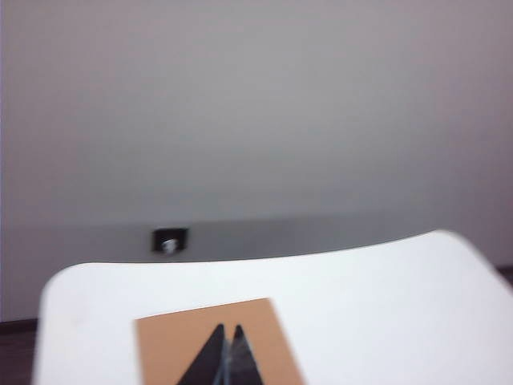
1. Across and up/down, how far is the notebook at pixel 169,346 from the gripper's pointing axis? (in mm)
The alignment correction needed for the notebook at pixel 169,346 in the tool frame is 103 mm to the left and 287 mm down.
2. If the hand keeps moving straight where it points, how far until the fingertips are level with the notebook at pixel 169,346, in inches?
Something like 9 in.
